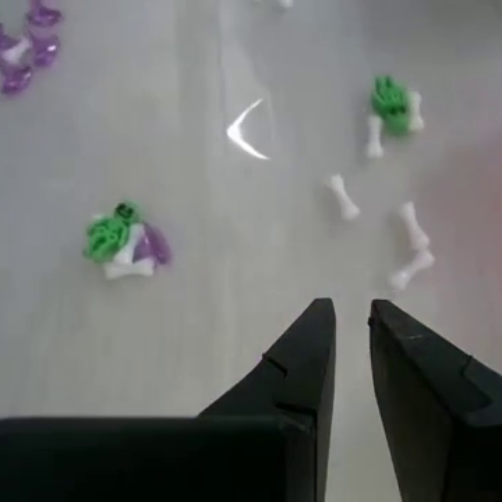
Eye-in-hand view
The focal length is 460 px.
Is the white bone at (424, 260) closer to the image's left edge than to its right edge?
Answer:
no
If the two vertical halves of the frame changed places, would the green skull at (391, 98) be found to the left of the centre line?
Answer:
yes
